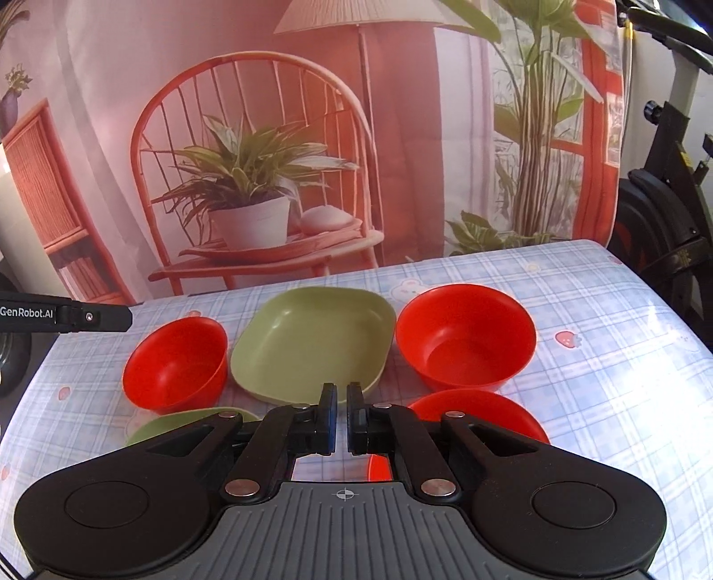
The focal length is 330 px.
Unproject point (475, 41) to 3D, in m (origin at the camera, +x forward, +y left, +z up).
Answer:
(0.340, -0.197, 0.398)

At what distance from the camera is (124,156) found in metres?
0.429

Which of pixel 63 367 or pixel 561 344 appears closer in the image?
pixel 561 344

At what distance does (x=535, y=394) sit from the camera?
247 mm

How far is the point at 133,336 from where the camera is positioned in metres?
0.399

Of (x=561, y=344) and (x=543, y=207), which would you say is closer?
(x=561, y=344)

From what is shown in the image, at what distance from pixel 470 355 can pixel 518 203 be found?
0.394m

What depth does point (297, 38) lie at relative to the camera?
0.342 m

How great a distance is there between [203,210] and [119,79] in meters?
0.287

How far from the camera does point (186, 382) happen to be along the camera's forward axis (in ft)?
1.019

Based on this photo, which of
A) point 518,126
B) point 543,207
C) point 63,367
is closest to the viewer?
point 63,367

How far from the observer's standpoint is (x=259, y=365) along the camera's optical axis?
1.027 feet

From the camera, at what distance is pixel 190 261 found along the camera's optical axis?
0.585 meters

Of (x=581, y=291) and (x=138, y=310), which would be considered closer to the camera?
(x=581, y=291)

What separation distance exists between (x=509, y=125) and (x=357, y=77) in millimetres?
256

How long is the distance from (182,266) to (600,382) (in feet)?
2.208

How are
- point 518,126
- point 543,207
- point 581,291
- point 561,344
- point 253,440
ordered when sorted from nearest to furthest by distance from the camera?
1. point 253,440
2. point 561,344
3. point 581,291
4. point 518,126
5. point 543,207

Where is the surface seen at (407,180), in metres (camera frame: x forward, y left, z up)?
(0.510, -0.107, 0.215)

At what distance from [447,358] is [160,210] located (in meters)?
0.518

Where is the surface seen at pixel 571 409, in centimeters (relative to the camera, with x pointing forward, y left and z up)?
(22.7, -19.6, -8.3)

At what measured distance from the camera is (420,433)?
7.8 cm

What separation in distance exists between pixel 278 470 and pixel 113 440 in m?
0.322

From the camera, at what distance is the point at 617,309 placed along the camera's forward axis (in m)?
0.293
